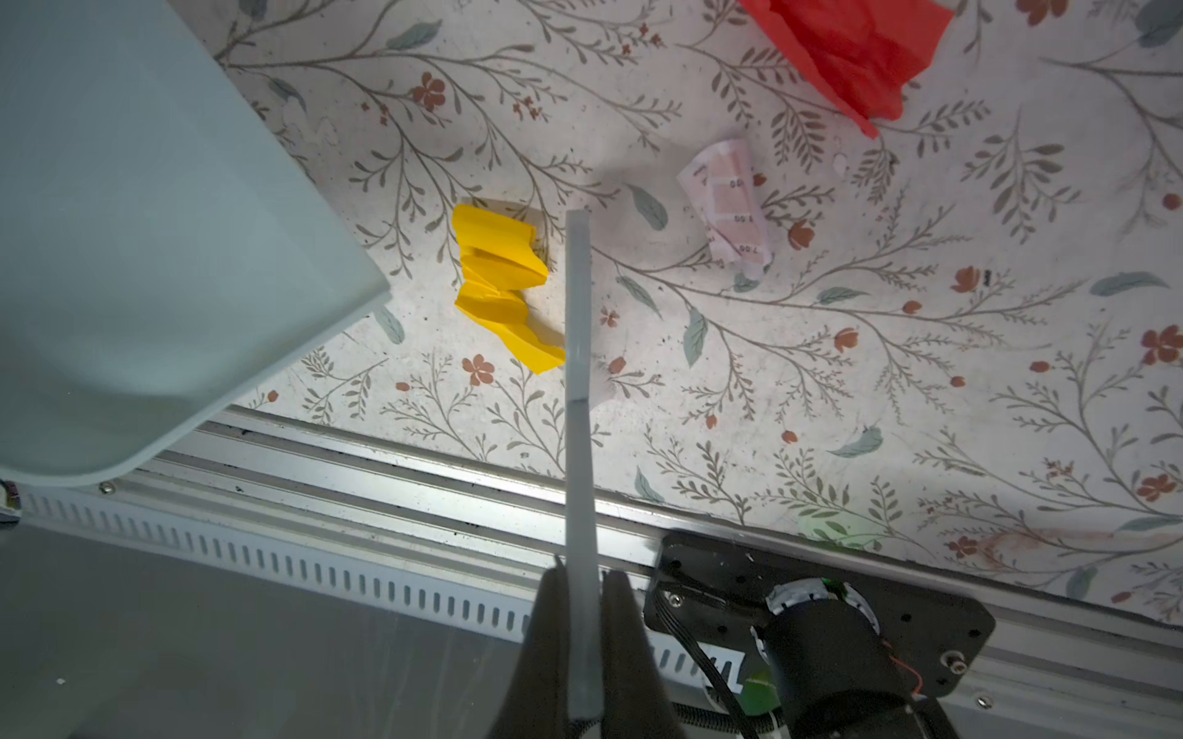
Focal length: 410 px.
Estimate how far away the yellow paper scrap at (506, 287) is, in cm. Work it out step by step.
Actual span ≈ 4.7 cm
Endpoints: (456, 298), (547, 279)
Span in pixels = √((547 - 456)² + (298 - 279)²) = 93 px
Depth = focal length · actual span / span in pixels = 410 · 4.7 / 93 = 20.7 cm
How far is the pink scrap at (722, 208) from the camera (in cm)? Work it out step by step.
Actual span ≈ 5.1 cm
Endpoints: (709, 145), (735, 263)
Span in pixels = √((735 - 709)² + (263 - 145)²) = 121 px
Depth = focal length · actual span / span in pixels = 410 · 5.1 / 121 = 17.3 cm
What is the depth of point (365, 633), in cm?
31.6
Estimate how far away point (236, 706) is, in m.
0.364
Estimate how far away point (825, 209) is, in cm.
19.5
